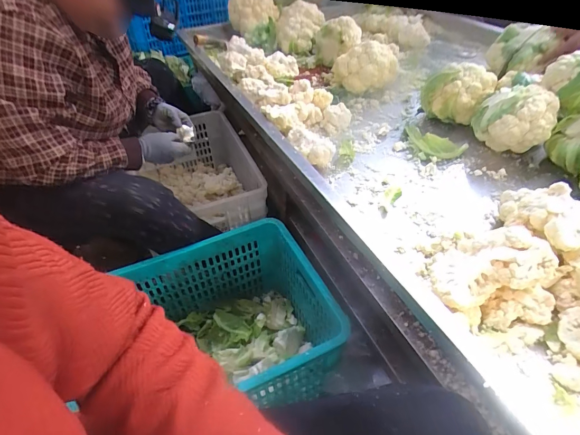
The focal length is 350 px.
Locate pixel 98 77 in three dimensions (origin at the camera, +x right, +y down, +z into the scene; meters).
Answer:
(-0.409, -0.299, 0.746)

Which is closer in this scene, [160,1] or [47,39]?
[47,39]

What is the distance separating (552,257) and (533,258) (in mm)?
26

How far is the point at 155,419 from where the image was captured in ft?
0.875

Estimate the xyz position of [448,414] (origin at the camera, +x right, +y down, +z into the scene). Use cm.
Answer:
(15.2, 18.8, 33.4)

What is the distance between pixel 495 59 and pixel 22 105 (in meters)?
1.280

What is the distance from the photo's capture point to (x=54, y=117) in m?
0.659

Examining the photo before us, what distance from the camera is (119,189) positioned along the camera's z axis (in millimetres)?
668

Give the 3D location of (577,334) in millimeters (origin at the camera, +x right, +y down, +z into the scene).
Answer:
(391, 159, 474)

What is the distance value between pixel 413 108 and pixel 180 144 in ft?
2.108

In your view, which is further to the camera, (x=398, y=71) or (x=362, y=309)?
(x=398, y=71)

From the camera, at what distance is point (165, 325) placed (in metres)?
0.317

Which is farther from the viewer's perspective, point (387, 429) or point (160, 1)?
point (160, 1)

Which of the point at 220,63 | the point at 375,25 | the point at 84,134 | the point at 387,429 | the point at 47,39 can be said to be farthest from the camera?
the point at 375,25

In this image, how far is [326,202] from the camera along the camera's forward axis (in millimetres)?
604

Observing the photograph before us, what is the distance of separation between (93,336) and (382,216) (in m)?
0.563

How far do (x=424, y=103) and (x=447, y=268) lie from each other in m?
0.574

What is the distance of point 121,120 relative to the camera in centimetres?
78.6

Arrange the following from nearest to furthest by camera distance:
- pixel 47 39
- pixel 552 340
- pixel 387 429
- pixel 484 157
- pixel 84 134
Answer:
pixel 387 429 < pixel 552 340 < pixel 47 39 < pixel 84 134 < pixel 484 157

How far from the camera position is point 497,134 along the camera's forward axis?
2.540 ft

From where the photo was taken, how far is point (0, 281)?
0.454 ft

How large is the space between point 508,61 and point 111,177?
1135 millimetres

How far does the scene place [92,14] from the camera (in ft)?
2.569
